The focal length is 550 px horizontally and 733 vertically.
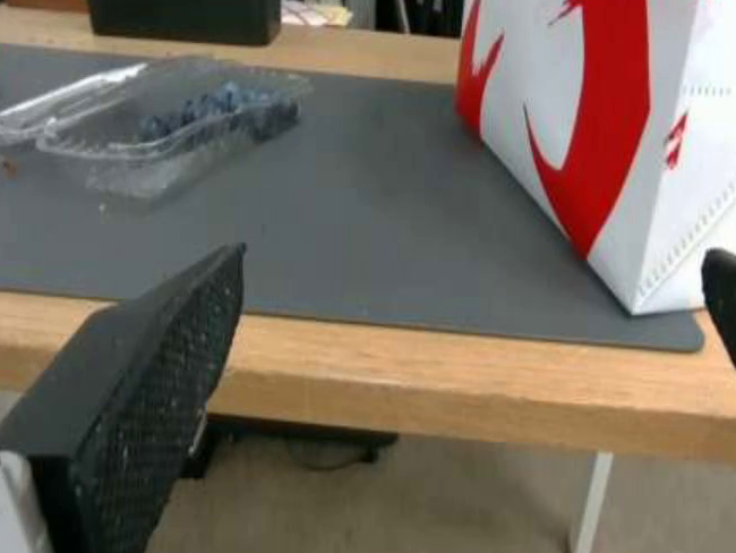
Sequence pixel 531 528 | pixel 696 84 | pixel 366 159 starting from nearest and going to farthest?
1. pixel 696 84
2. pixel 366 159
3. pixel 531 528

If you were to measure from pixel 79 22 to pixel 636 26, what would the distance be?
30.82 inches

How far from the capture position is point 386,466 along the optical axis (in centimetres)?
131.8

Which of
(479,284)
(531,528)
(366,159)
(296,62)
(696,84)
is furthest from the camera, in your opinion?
(531,528)

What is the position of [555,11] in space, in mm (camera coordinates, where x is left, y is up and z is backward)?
(-121, 128, -334)

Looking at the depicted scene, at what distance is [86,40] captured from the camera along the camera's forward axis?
2.388 feet

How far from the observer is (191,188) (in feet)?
1.394

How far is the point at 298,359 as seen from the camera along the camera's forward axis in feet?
0.903

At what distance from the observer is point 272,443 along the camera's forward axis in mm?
1356

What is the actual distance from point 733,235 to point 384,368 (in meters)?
0.206

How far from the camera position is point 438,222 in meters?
0.390

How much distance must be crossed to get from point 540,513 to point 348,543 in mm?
435

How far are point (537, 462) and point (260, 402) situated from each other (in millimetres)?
1189

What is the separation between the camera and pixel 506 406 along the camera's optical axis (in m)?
0.258

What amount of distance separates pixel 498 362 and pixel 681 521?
1.209 m

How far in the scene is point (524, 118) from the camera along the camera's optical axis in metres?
0.383

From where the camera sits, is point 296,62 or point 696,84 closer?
point 696,84

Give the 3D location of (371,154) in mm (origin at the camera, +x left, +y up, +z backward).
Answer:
(-5, 80, -481)

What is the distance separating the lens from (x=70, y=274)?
13.35 inches

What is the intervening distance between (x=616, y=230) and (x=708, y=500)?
4.080 ft

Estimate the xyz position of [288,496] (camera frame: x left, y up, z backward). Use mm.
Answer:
(171, -364, -1255)

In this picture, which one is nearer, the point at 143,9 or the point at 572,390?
the point at 572,390
